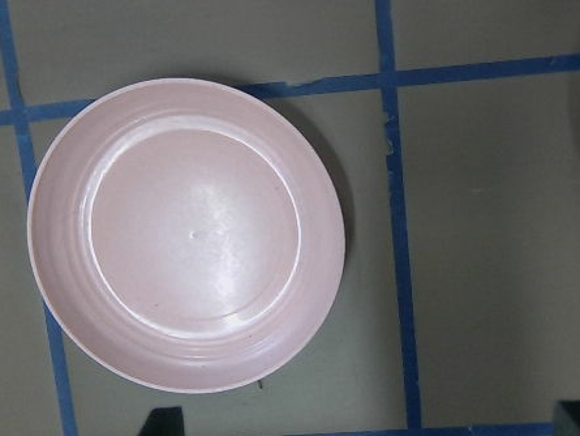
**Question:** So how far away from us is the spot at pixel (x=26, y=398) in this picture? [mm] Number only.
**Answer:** 445

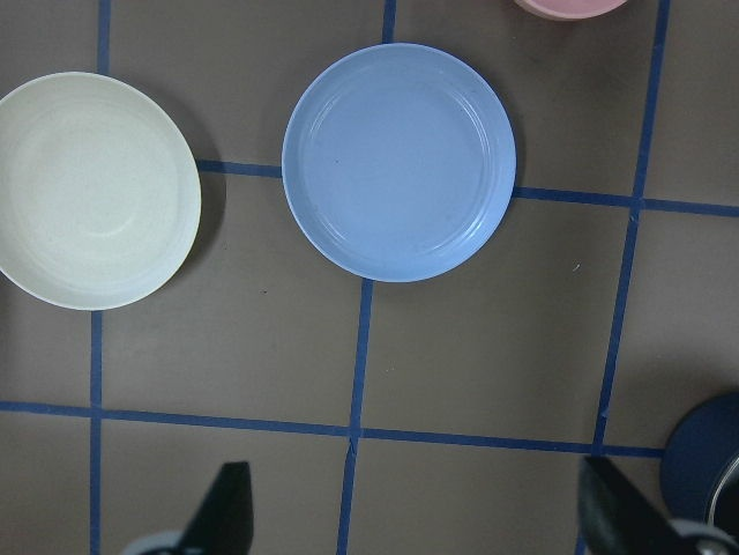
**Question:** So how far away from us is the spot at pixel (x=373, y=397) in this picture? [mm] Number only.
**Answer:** 516

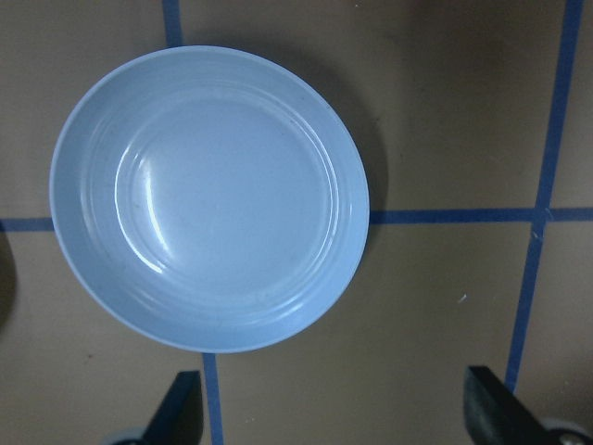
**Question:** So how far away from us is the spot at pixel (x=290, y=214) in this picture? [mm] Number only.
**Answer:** 291

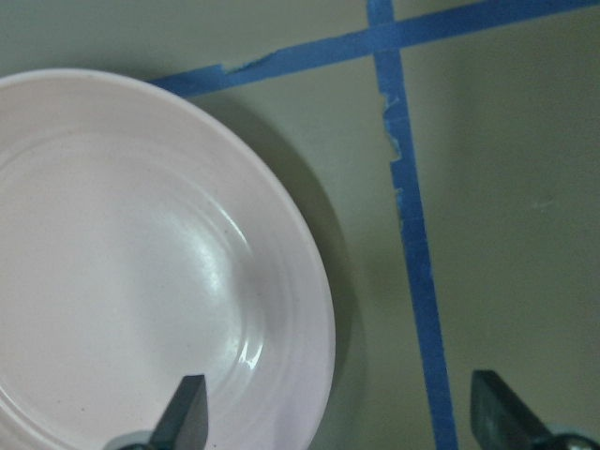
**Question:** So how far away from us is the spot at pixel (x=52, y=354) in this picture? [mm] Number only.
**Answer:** 203

